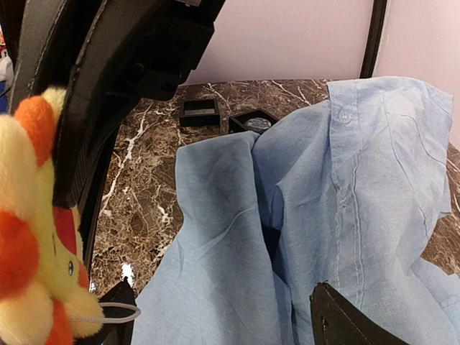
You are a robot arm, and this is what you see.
**Question:** vertical distance from gripper axis to the garment at (346, 177) (end-effector frame)?
**Answer:** 13 millimetres up

**Question:** Would you say the garment at (346, 177) is left or right of the gripper?
**Answer:** right

**Question:** Tell me how much farther the gripper must advance to line up with the garment at (346, 177).
**Answer:** ~87 millimetres

